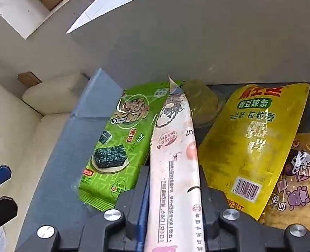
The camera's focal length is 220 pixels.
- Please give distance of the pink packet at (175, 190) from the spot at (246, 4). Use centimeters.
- Close to 13.1 cm.
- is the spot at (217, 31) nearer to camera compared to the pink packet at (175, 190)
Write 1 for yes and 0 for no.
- 0
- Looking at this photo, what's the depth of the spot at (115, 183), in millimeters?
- 191 mm.
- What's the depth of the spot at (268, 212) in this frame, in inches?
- Depth: 4.7 in.
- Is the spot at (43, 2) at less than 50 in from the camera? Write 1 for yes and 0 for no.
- 1
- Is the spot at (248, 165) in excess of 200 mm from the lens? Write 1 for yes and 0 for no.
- 0
